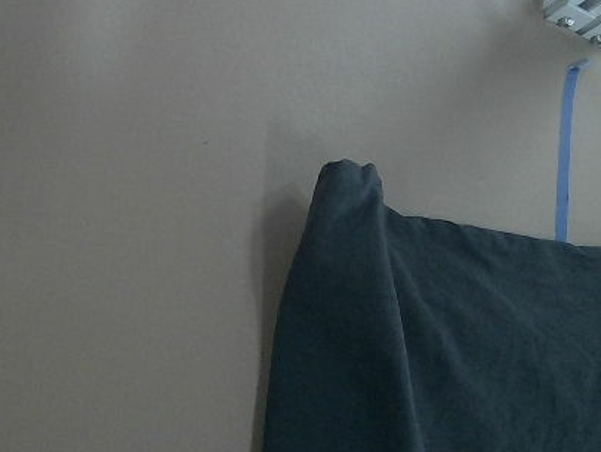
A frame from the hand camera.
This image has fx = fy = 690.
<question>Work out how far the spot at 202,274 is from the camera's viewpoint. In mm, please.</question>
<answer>That's 349 millimeters.</answer>
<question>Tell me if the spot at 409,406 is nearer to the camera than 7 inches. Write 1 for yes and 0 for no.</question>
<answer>0</answer>
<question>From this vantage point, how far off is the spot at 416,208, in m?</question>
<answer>I'd estimate 0.419 meters.</answer>
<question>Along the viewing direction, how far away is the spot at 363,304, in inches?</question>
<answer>It's roughly 14.3 inches from the lens.</answer>
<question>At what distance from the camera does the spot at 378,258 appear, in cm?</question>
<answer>The camera is 36.6 centimeters from the spot at 378,258.</answer>
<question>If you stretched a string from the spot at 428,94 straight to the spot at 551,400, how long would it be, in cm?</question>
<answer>Approximately 20.1 centimeters.</answer>
